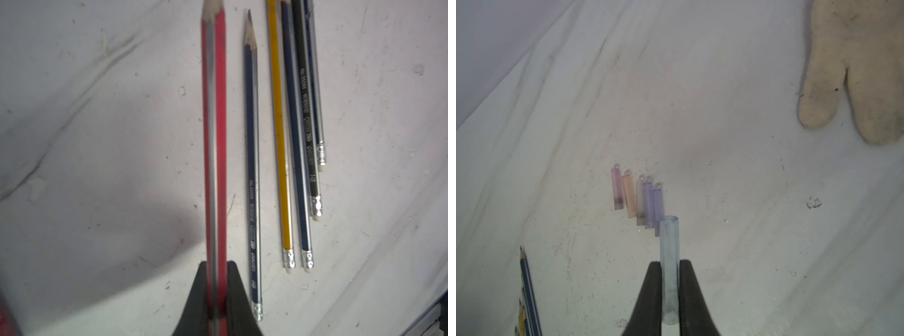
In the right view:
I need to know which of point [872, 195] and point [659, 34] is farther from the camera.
That's point [659, 34].
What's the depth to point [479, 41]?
It's 299 millimeters away.
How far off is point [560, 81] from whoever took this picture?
Looks like 284 millimeters.
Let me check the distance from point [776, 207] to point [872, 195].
Approximately 68 millimeters.
